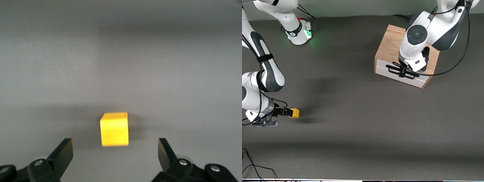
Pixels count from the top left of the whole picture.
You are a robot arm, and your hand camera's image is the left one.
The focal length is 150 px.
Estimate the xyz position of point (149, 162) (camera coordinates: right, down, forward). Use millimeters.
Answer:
(61, 156, 319)

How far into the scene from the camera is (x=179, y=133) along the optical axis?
1.024 feet

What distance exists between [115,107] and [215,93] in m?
0.21

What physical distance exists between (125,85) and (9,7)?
11.12 inches

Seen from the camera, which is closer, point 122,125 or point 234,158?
point 122,125

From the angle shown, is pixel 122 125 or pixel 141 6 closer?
pixel 122 125

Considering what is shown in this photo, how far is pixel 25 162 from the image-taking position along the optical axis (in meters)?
0.33

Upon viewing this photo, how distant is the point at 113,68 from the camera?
0.30m

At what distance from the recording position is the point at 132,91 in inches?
12.04

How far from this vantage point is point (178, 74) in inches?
11.84

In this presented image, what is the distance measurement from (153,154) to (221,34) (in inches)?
11.22

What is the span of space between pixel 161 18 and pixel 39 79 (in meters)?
0.28

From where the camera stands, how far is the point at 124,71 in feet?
0.99

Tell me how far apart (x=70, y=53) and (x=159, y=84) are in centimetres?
19.5

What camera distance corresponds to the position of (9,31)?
0.982ft

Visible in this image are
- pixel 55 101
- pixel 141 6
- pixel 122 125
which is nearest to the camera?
pixel 122 125

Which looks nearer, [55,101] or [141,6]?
[141,6]

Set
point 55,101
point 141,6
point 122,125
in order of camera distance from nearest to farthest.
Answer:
1. point 122,125
2. point 141,6
3. point 55,101

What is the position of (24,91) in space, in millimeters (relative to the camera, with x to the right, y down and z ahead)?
(-210, 1, 311)

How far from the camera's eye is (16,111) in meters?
0.32

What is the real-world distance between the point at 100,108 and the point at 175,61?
0.597 feet

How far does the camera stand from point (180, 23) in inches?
11.49

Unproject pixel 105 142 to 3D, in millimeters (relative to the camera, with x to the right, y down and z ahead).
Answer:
(-30, 90, 259)
